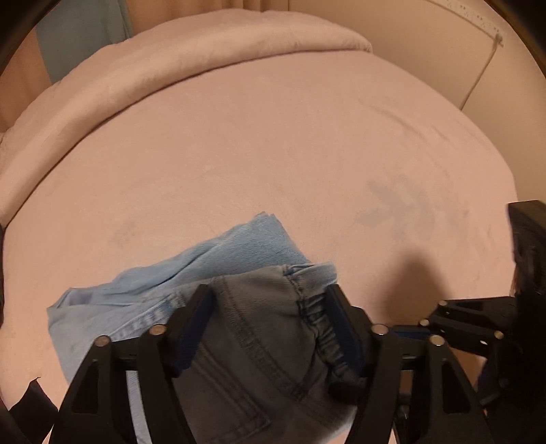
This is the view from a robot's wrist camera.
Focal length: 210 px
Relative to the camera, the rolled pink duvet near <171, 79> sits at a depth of 27.8 cm.
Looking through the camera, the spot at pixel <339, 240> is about 16.8 cm away.
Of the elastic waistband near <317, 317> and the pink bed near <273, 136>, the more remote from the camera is the pink bed.
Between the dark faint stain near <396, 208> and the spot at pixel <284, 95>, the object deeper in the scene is the spot at pixel <284, 95>.
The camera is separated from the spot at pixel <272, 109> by 25.1 cm.
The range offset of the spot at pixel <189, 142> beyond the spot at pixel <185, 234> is 5.4 cm.
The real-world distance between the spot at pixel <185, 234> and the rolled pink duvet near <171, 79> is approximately 32.3 cm.
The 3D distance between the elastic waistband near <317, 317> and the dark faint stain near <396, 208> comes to 14.0 cm.
